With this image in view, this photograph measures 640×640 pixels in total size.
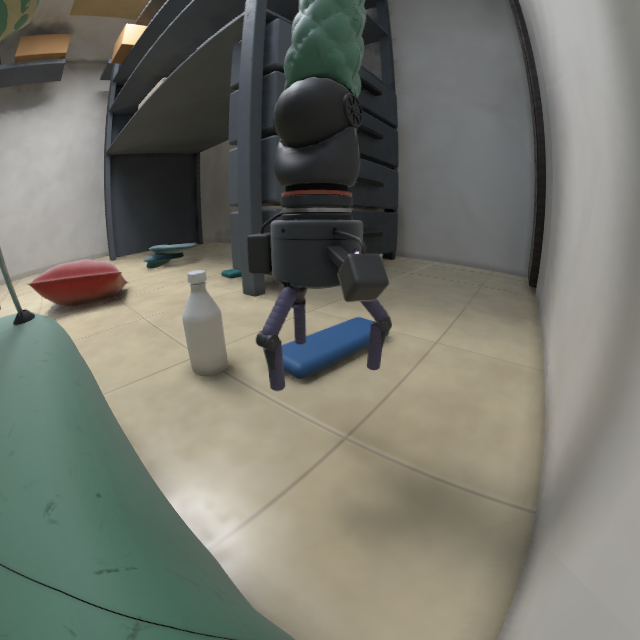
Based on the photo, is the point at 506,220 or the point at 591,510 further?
the point at 506,220

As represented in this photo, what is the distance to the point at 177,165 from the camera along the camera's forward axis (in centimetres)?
265.3

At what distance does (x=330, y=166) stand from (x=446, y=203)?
168.3 cm

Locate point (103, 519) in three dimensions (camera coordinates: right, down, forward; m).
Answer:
(-0.064, 0.059, 0.055)

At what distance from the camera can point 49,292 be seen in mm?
767

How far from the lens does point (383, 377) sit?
19.16 inches

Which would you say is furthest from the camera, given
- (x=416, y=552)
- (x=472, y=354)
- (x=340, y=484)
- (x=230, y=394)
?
(x=472, y=354)

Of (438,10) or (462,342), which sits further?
(438,10)

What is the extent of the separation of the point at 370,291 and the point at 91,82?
447.1 cm

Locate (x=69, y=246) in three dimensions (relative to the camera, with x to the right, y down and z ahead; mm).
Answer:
(-2986, -876, 2517)

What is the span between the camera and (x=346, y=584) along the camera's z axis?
0.170 m

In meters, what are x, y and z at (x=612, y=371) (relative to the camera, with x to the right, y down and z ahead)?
(0.231, 0.041, 0.146)

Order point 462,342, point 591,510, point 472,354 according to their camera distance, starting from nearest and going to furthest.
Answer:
point 591,510
point 472,354
point 462,342

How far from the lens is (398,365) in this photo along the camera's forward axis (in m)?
0.524

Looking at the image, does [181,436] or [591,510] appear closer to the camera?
[591,510]

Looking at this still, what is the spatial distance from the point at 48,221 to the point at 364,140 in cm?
351.9

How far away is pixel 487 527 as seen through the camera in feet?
0.667

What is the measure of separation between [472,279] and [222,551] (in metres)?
1.402

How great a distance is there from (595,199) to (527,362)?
0.378 metres

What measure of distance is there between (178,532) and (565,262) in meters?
0.677

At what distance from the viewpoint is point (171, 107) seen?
138.4 cm

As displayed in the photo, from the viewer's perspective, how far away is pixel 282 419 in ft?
1.264

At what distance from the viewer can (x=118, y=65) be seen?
1.625m
